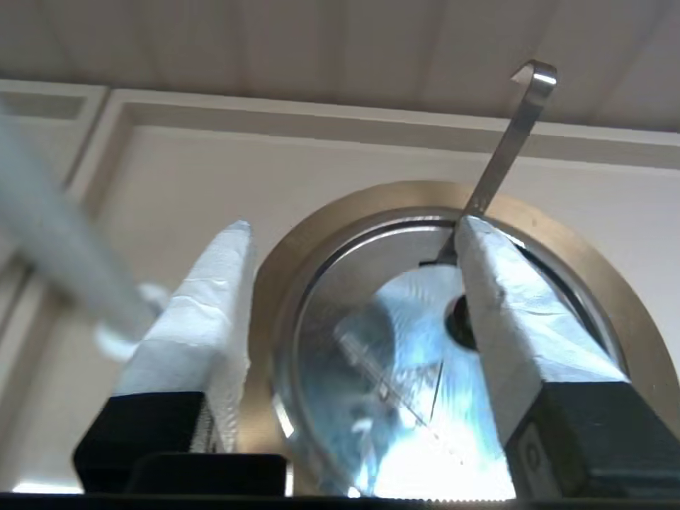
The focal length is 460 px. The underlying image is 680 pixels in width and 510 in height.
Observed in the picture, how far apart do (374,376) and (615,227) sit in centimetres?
24.4

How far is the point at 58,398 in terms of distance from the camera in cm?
29.5

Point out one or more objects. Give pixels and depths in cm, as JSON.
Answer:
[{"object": "lid", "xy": [399, 354], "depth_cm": 31.8}]

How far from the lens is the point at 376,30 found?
13.81 inches

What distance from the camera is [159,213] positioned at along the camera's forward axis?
0.370m

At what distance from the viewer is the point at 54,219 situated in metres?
0.206

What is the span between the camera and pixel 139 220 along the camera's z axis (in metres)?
0.364

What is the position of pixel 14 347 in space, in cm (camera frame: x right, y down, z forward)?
(-21.8, 6.2, 29.3)

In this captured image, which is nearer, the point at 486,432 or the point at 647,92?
the point at 486,432

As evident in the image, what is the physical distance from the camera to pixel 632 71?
371 mm

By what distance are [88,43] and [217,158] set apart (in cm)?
13.8

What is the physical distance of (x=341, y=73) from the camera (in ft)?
1.260

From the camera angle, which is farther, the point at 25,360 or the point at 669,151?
the point at 669,151

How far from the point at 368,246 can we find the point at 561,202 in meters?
0.173

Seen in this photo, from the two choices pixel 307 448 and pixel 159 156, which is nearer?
pixel 307 448

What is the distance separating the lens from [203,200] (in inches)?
14.95

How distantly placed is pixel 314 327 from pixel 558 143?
26.8cm

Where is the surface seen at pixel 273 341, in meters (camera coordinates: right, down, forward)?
(-0.046, 0.059, 0.312)
